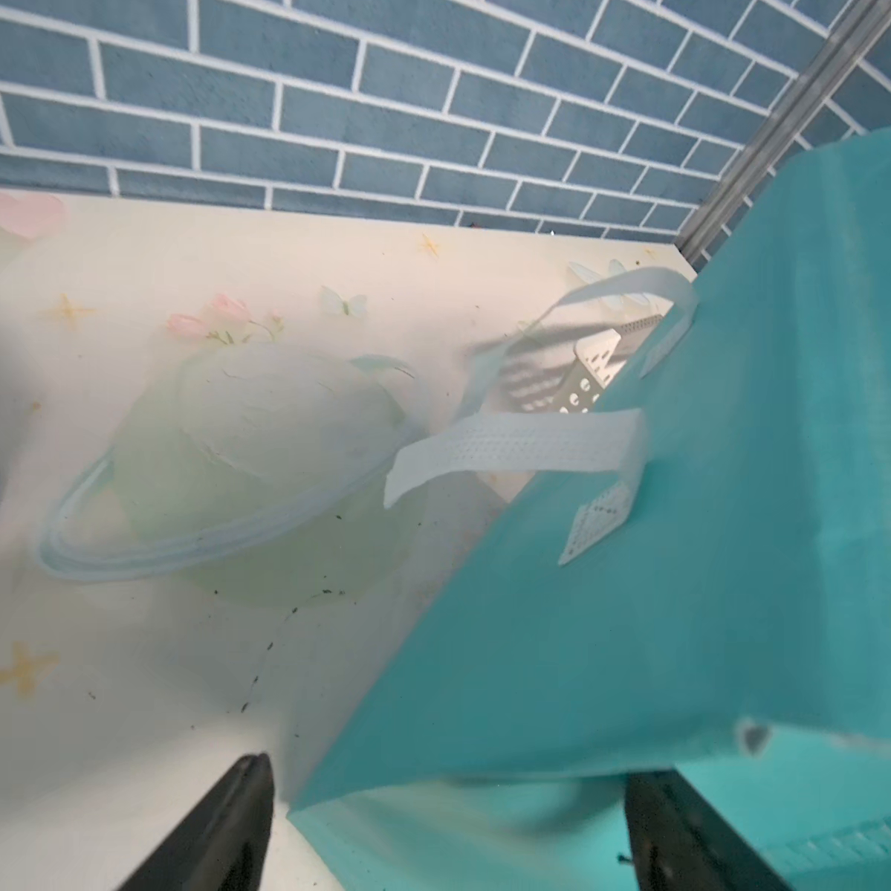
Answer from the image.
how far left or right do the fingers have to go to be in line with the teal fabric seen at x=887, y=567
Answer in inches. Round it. 2 inches right
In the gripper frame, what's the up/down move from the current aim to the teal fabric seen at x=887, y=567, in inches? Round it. 2 inches up
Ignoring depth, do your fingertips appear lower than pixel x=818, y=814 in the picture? no
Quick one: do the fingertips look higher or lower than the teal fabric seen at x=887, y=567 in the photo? lower
